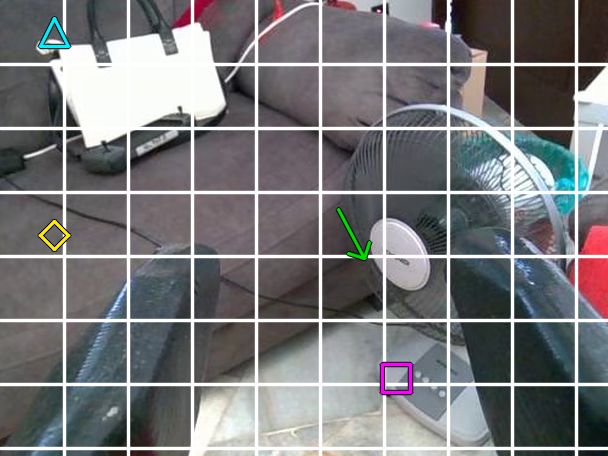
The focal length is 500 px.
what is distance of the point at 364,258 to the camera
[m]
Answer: 0.692 m.
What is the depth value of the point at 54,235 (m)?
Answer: Its depth is about 0.712 m.
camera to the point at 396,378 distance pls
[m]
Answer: 0.875 m or so.
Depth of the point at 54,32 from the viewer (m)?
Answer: 0.937 m or so.
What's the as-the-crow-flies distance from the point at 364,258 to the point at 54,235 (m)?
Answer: Roughly 0.450 m in a straight line.
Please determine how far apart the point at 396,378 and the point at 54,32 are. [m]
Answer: 0.911 m
